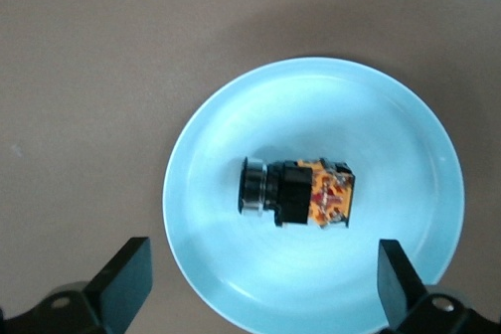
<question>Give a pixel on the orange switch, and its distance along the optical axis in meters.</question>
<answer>(x=299, y=193), 0.222 metres</answer>
